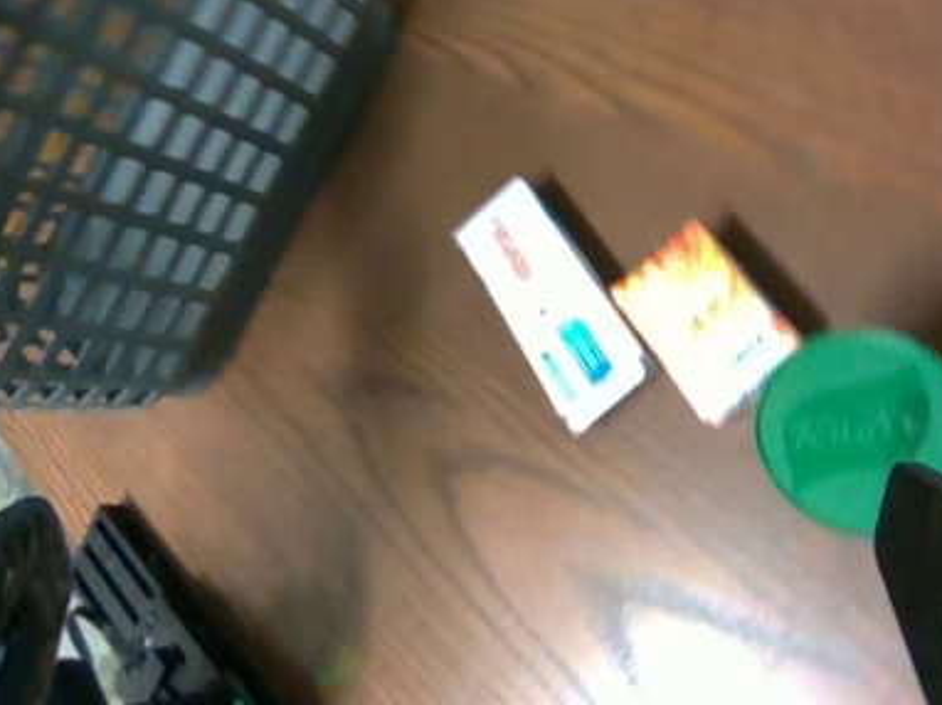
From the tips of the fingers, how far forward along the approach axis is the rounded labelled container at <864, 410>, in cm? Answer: Around 13.7 cm to go.
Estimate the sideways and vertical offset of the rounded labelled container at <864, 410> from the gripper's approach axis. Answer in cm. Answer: Move the gripper 12.8 cm to the right and 7.6 cm down.
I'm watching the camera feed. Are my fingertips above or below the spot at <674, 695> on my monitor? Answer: The fingertips appear above the spot at <674, 695> in the image.
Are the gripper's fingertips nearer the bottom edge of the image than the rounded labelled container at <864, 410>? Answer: Yes.
